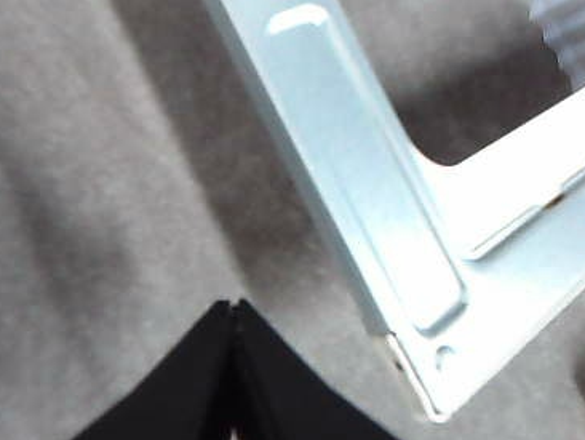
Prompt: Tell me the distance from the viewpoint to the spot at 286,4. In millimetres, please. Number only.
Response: 150

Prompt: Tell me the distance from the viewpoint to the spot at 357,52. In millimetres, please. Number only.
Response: 159

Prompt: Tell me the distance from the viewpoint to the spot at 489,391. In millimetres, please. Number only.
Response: 228

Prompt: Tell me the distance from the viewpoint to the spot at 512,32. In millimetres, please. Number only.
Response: 277

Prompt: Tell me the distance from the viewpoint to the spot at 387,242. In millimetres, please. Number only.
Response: 151

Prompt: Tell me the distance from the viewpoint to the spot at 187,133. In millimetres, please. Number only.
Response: 184

